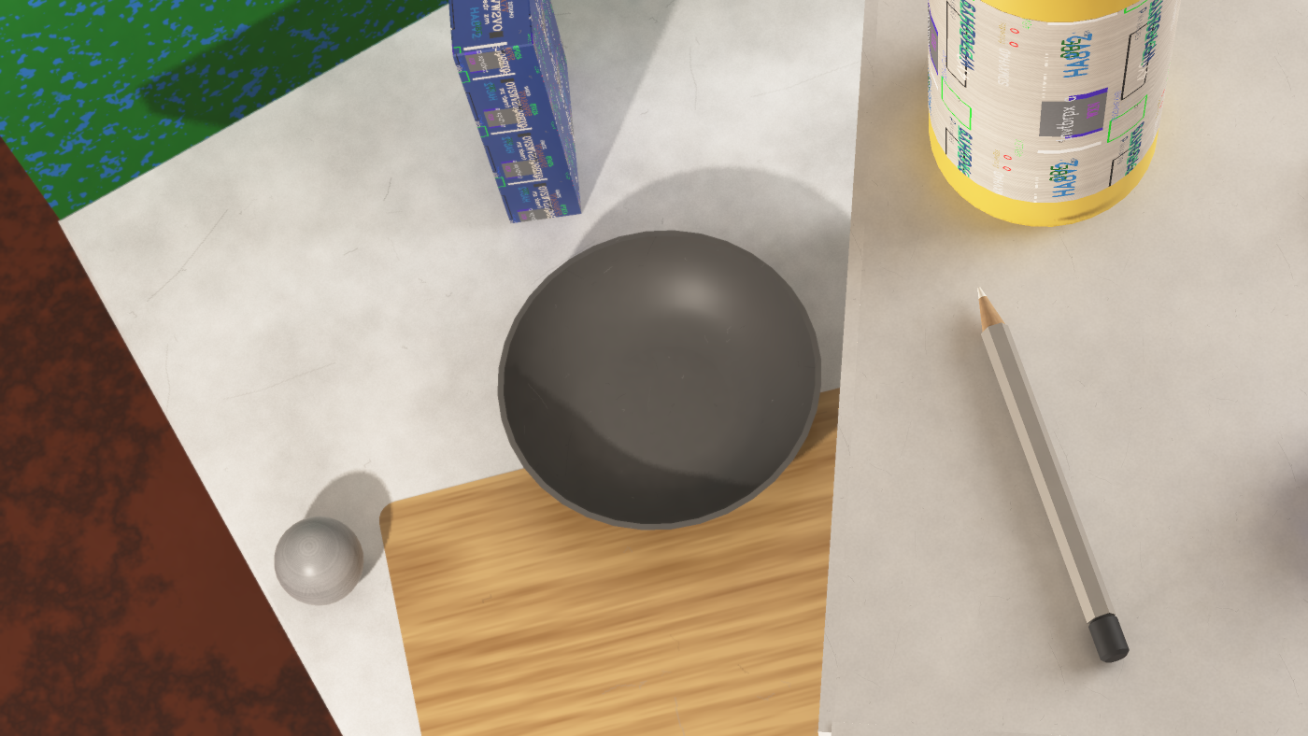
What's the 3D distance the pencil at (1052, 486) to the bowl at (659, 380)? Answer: roughly 60.8 centimetres
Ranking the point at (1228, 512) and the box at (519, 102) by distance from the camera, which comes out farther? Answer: the box at (519, 102)
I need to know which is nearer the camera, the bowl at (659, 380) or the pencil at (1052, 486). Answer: the pencil
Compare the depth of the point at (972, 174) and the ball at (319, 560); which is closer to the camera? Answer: the point at (972, 174)
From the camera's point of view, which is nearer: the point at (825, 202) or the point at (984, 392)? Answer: the point at (984, 392)
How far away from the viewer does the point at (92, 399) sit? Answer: roughly 206.0 centimetres
